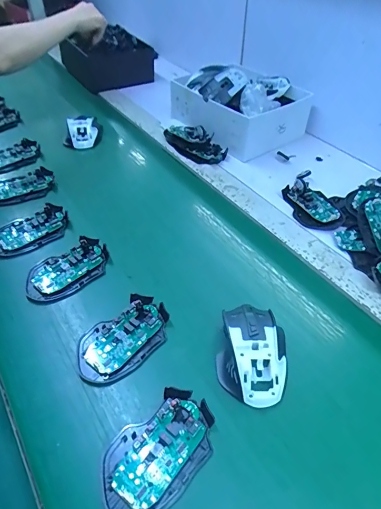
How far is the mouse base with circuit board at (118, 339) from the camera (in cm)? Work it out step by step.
Endpoints: (80, 376), (164, 305)
True span ≈ 12.5 cm
Apparent span = sqrt((164 - 80)^2 + (376 - 305)^2) = 110 px
Focal length ≈ 360 px
Distance = focal length * true span / apparent span = 360 * 12.5 / 110 = 40.9 cm
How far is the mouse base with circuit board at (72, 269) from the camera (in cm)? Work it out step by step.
Endpoints: (27, 297), (106, 246)
True span ≈ 12.6 cm
Apparent span = sqrt((106 - 27)^2 + (297 - 246)^2) = 94 px
Distance = focal length * true span / apparent span = 360 * 12.6 / 94 = 48.3 cm
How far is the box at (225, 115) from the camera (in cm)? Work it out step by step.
Endpoints: (170, 94), (306, 128)
True span ≈ 29.6 cm
Apparent span = sqrt((306 - 170)^2 + (128 - 94)^2) = 140 px
Distance = focal length * true span / apparent span = 360 * 29.6 / 140 = 76.1 cm
